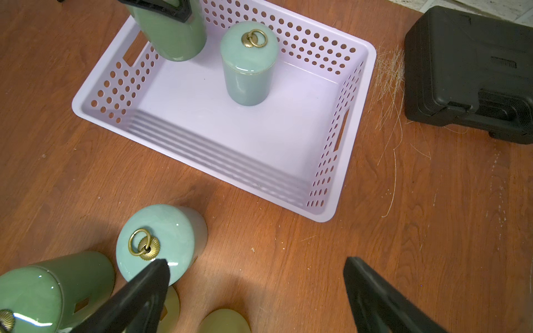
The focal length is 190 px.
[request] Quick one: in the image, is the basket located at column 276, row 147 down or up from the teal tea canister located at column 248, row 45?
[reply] down
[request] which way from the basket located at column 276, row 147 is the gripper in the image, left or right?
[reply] left
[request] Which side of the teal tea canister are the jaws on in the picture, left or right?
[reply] right
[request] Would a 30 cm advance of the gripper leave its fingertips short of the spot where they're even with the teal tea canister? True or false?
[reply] false
